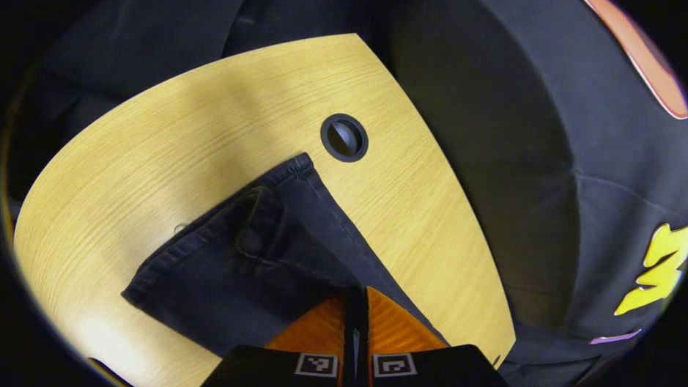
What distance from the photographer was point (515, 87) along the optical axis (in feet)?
0.618

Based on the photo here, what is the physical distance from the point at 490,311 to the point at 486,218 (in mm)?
248

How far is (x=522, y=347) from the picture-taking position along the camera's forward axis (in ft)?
1.357

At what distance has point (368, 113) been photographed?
279 mm

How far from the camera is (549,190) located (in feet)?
0.758

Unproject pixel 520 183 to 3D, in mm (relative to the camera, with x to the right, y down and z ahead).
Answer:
(250, -17, 265)

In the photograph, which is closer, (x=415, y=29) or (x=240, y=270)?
(x=240, y=270)

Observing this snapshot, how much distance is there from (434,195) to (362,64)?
0.244 meters

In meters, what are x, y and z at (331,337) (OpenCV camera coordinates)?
(-0.007, 0.073, 0.086)

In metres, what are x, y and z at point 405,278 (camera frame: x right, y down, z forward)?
(0.073, 0.118, 0.261)

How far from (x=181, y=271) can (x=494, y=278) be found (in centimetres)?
52.7

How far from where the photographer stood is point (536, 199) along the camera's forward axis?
0.256 metres

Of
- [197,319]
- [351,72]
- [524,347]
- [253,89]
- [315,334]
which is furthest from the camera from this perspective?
[524,347]

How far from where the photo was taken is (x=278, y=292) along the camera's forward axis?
0.173 meters

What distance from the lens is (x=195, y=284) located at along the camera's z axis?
0.464 ft

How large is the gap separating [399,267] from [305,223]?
133mm

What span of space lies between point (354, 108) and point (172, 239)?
0.248 m

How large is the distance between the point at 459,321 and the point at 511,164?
299 mm

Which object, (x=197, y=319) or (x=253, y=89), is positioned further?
(x=253, y=89)

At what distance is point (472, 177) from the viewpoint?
1.077 feet

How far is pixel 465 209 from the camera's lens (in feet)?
1.173

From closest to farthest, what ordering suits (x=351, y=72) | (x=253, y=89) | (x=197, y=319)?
(x=197, y=319) → (x=253, y=89) → (x=351, y=72)
